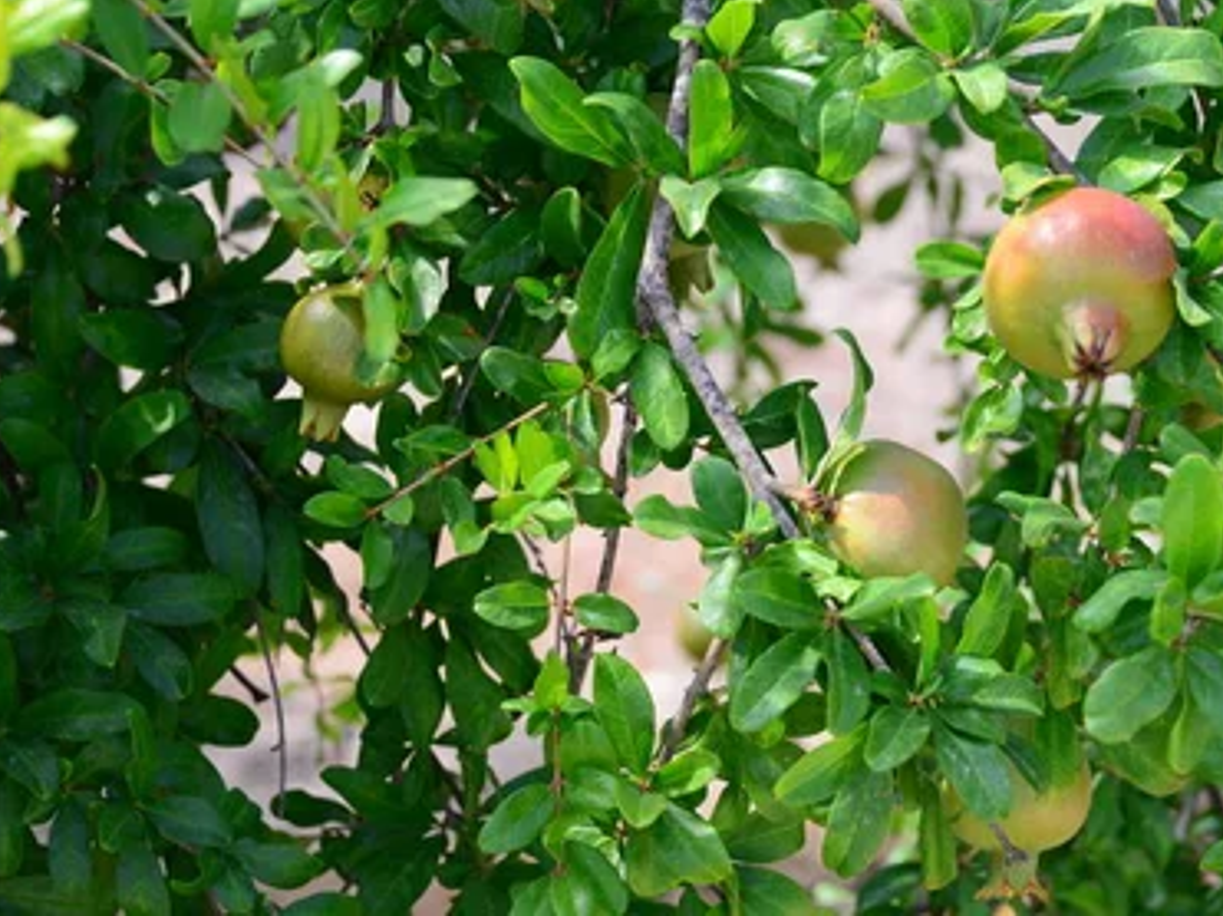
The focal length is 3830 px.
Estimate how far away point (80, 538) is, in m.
1.543
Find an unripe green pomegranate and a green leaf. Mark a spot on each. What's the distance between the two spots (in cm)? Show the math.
Unripe green pomegranate: at (1079, 285), depth ≈ 134.9 cm
Green leaf: at (1142, 60), depth ≈ 140.5 cm
Difference across the image ≈ 8.6 cm
Depth difference = 140.5 - 134.9 = 5.6 cm
Total distance = sqrt(difference across the image^2 + depth difference^2) = sqrt(8.6^2 + 5.6^2) = 10.3 cm
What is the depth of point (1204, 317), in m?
1.360
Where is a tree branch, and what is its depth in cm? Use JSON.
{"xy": [660, 238], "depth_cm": 143.0}
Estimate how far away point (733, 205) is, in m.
1.425
